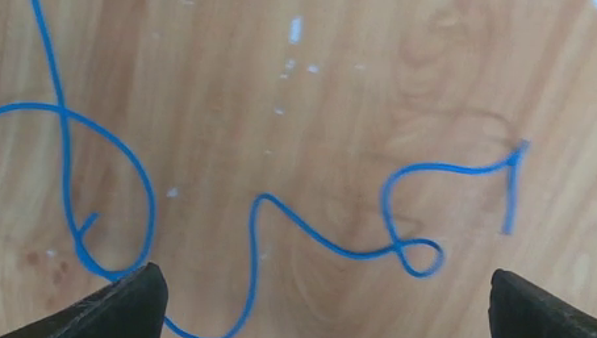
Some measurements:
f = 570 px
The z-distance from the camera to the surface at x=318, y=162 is 20.1 cm.
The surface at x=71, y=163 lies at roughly 20.1 cm from the camera.
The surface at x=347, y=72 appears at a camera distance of 19.2 cm.
